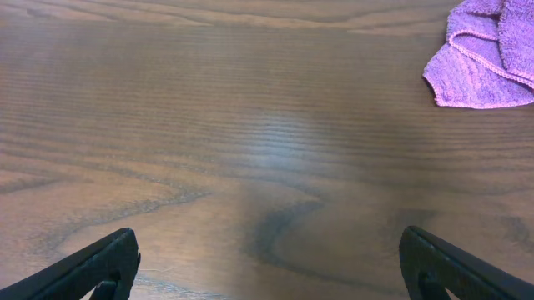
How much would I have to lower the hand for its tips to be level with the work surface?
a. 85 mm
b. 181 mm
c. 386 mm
a
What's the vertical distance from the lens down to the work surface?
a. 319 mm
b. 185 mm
b
